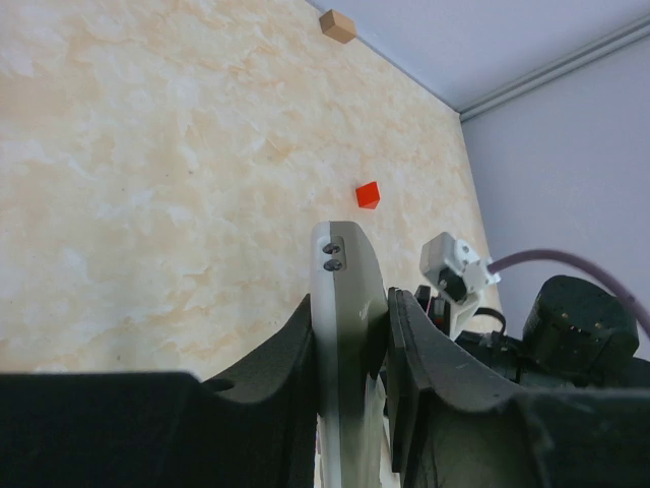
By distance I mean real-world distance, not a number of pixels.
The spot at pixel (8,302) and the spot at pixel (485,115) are 930 mm apart.
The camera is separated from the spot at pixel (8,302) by 275 mm.
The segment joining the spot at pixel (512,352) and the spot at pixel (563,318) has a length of 69 mm.
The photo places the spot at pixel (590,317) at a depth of 291 mm.
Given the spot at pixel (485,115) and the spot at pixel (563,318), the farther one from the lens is the spot at pixel (485,115).
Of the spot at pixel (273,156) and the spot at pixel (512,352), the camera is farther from the spot at pixel (273,156).
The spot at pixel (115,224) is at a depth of 333 mm.
